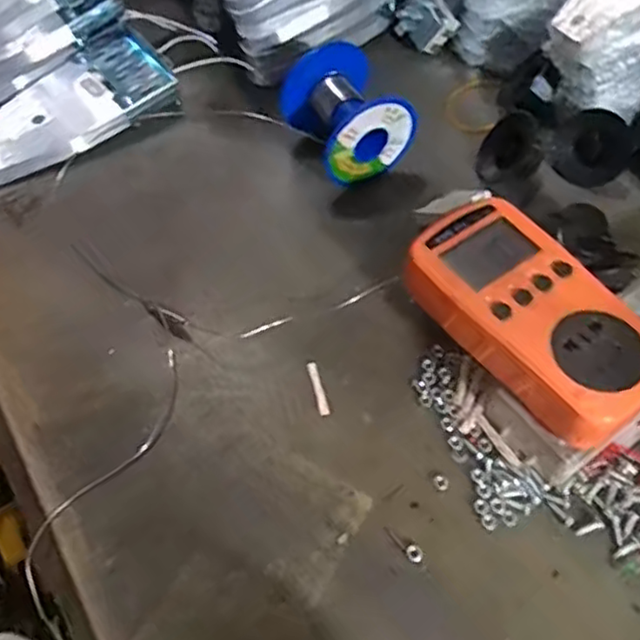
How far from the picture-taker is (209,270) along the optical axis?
15.46 inches

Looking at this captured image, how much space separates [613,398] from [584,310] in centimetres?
4.5

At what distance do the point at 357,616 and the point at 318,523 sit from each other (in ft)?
0.146

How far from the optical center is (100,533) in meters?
0.316

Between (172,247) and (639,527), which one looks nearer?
(639,527)

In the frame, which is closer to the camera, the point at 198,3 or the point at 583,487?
the point at 583,487

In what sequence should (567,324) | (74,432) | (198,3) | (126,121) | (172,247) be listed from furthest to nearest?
(198,3), (126,121), (172,247), (74,432), (567,324)

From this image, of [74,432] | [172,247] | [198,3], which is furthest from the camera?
[198,3]

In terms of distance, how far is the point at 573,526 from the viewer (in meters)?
0.319

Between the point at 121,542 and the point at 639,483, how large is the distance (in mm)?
253

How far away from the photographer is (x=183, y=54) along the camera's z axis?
0.481m

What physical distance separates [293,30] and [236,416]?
0.287 m

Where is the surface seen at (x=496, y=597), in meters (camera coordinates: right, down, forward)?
(0.081, 0.127, 0.304)

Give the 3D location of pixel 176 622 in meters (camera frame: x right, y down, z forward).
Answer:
(-0.063, 0.134, 0.296)

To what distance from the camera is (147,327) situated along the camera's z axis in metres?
0.372

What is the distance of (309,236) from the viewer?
0.413 m

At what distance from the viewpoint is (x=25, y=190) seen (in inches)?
16.93

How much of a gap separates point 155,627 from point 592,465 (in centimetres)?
22.2

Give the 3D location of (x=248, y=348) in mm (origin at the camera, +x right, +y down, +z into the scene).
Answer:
(-40, 16, 370)

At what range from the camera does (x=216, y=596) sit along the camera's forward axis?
0.994 feet

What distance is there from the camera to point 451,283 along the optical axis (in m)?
0.315

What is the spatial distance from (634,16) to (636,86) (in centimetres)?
4.6
